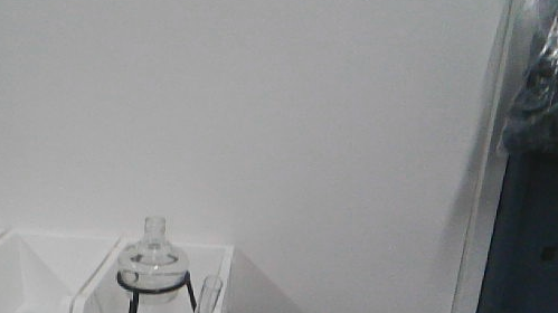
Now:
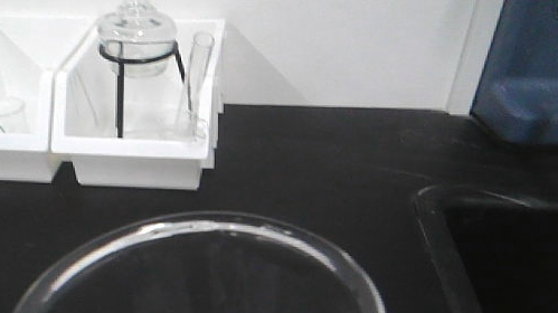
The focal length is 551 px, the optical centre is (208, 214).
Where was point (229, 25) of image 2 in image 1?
[238, 250]
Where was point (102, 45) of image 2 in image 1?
[119, 272]
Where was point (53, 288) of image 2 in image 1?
out of view
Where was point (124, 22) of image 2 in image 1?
[142, 257]
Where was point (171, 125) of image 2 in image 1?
out of view
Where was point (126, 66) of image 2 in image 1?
[141, 295]
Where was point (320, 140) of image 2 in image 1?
out of view
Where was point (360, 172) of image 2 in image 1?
out of view
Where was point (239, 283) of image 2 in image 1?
out of view
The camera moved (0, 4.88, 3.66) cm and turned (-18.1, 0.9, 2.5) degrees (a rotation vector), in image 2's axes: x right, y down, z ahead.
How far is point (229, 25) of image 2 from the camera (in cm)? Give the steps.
Same point in image 1: (238, 250)
Lens distortion: small
Without the rotation = (238, 250) rotated by (18.1, -0.9, -2.5) degrees = (228, 72)
Shift in y = 72 - 25 = 47 px
Pixels from centre = 72 - 214 = -142 px
Depth = (focal length * move down - pixels from centre * move ahead) / shift = (551 * 4.88 - (-142) * 3.66) / 47 = (2688.88 - (-519.72)) / 47 = 3208.6 / 47 = 68.3 cm
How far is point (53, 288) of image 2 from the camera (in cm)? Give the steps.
Same point in image 1: out of view, so can't triangulate
Depth ≈ 10.5 cm
